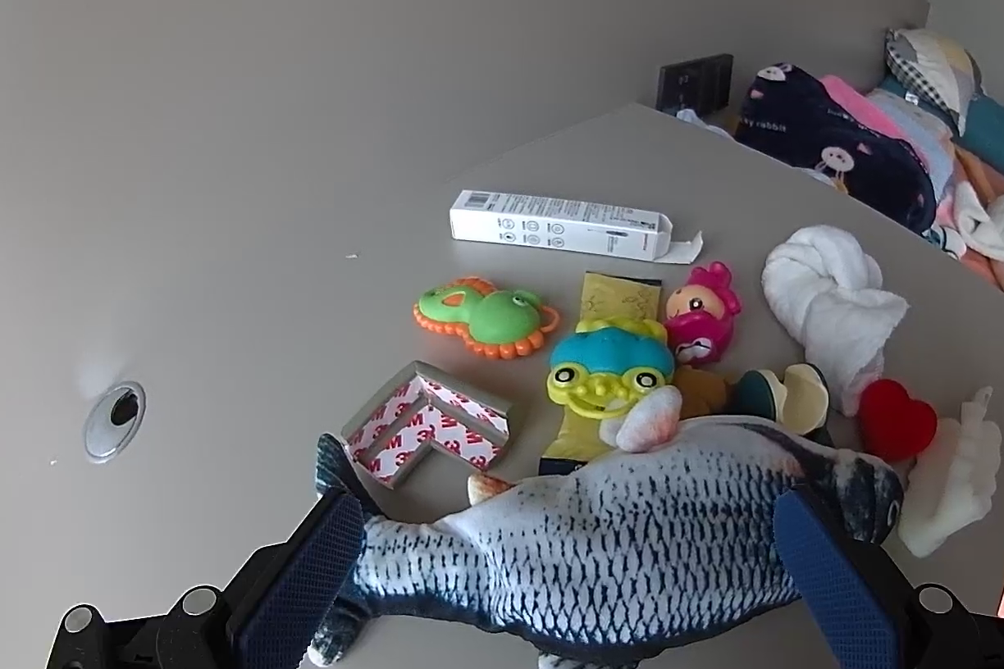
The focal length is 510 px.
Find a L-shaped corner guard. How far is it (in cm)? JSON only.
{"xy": [423, 432], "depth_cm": 22.7}
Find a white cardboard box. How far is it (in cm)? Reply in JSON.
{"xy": [554, 225], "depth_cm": 32.1}
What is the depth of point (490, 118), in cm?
39.9
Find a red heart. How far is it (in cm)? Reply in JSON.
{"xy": [899, 420], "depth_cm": 22.6}
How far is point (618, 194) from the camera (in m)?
0.39
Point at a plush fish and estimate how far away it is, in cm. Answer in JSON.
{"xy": [612, 539], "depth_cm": 16.3}
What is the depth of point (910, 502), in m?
0.21
